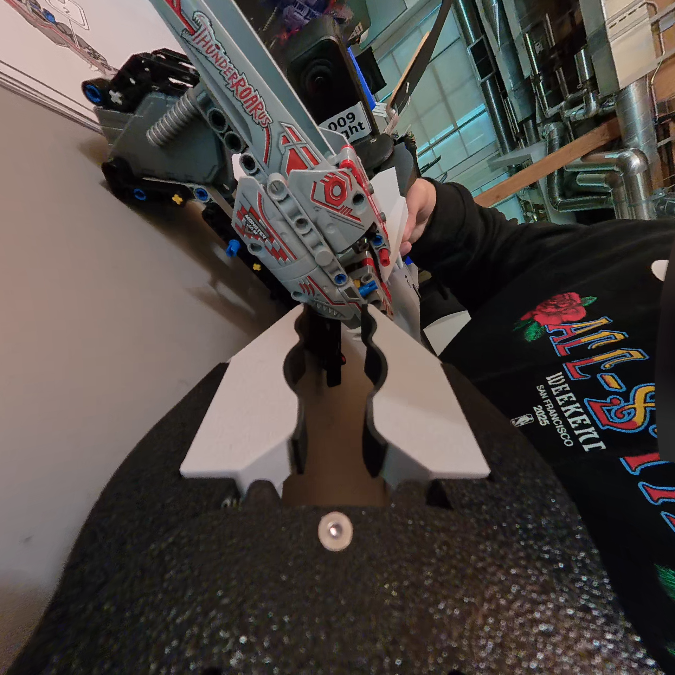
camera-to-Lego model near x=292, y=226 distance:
115 mm
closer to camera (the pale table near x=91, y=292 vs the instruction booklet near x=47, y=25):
the pale table
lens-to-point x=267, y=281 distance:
166 mm
